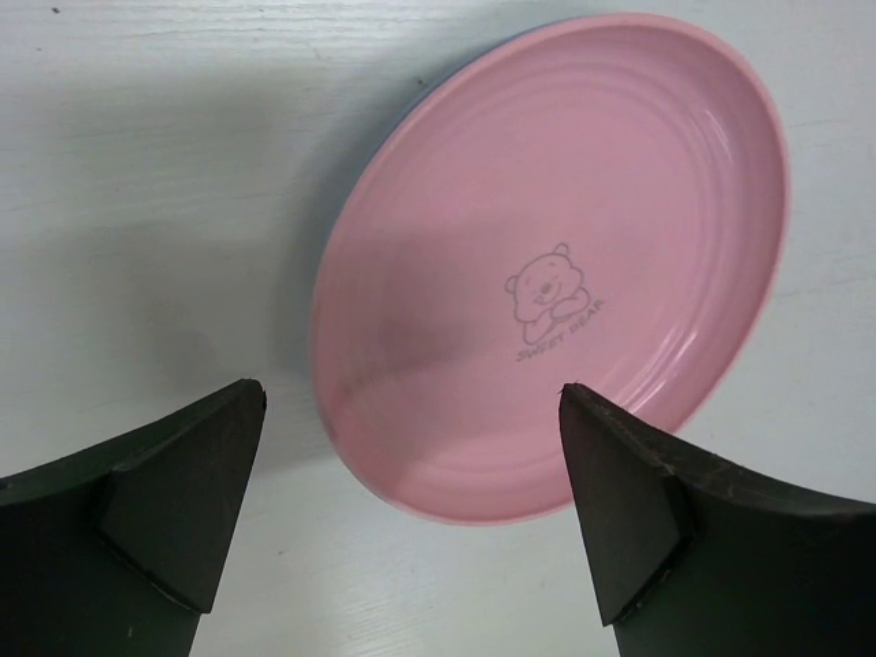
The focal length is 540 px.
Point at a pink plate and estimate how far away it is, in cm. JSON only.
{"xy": [570, 218], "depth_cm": 20.8}
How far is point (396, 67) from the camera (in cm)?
17.1
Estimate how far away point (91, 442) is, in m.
0.199
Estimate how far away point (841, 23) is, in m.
0.215
